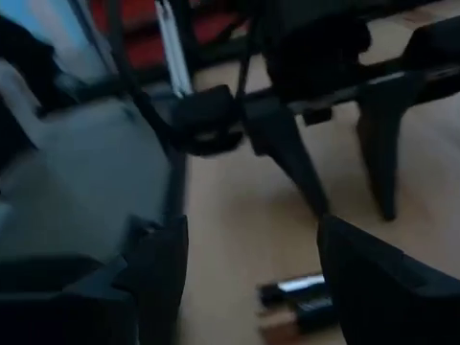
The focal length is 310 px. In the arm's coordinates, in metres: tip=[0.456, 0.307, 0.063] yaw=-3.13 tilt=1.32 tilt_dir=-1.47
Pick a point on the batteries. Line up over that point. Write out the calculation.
Batteries: pixel (298, 299)
Going straight down, the gripper lands at: (283, 314)
Gap right in the picture ≈ 0.008 m
Gap up in the picture ≈ 0.006 m
Picture right, in the arm's axes = (cos(yaw), sin(yaw)) = (cos(-3.13), sin(-3.13)) = (-1.000, -0.012)
Picture up, in the arm's axes = (-sin(yaw), cos(yaw)) = (0.012, -1.000)
Move = gap right × picture right + gap up × picture up = 0.008 × (-1.000, -0.012) + 0.006 × (0.012, -1.000) = (-0.008, -0.006) m
New position = tip + move = (0.456, 0.307) + (-0.008, -0.006) = (0.448, 0.301) m
Distance to move = √((-0.008)² + (-0.006)²) = 0.010 m
Lined up before moving (within 0.02 m)? 0.010 < 0.02, so yes
